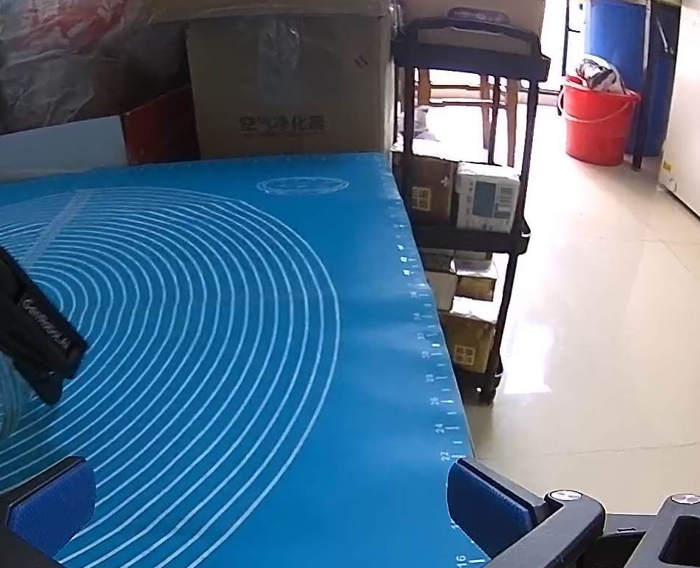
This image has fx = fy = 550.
Prompt: Find out if the surface at 94,396 is farther than 60 centimeters from the camera
[A] No
[B] Yes
Response: [A]

Prompt: Find out if the surface at 650,103 is farther than 300 centimeters from the camera
[A] No
[B] Yes
Response: [A]

Prompt: Find out if the surface at 205,121 is farther than 85 centimeters from the camera
[A] No
[B] Yes
Response: [A]

Prompt: Find out if the surface at 373,374 is farther than 50 centimeters from the camera
[A] No
[B] Yes
Response: [A]

Prompt: Find out if the surface at 306,38 is farther than 30 centimeters from the camera
[A] No
[B] Yes
Response: [B]

Prompt: Find out if the surface at 643,13 is farther than 400 centimeters from the camera
[A] No
[B] Yes
Response: [A]

Prompt: Estimate how far from the lens the surface at 42,315 is.
[A] 36 centimeters
[B] 20 centimeters
Response: [B]

